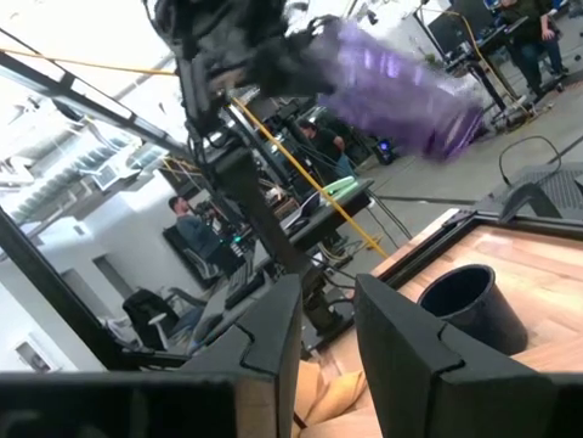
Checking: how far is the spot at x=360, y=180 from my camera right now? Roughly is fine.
about 1.2 metres

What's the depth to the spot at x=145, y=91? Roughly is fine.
about 4.5 metres

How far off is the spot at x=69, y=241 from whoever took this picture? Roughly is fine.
about 4.8 metres

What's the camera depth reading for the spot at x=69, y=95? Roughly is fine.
about 2.5 metres

